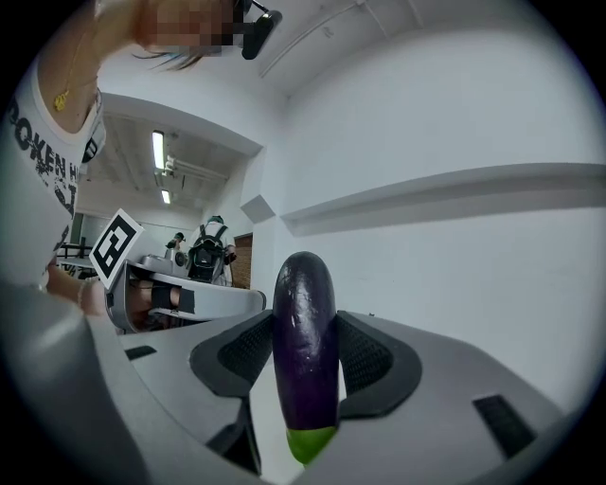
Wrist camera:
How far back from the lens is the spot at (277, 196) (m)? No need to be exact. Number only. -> 1.23
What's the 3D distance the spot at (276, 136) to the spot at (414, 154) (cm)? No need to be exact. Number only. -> 133
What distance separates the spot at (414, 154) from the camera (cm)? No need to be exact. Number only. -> 54
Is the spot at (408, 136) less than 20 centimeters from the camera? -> no
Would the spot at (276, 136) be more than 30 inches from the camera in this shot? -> yes
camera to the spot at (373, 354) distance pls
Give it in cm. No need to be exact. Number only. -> 6
